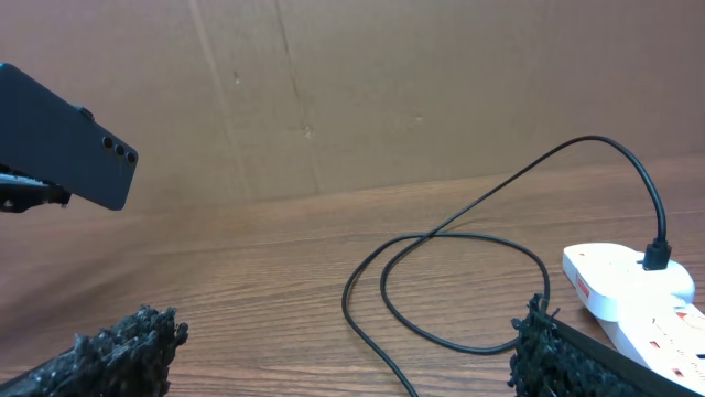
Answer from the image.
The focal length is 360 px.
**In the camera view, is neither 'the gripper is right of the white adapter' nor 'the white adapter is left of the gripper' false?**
No

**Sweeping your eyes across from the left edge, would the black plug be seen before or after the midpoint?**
After

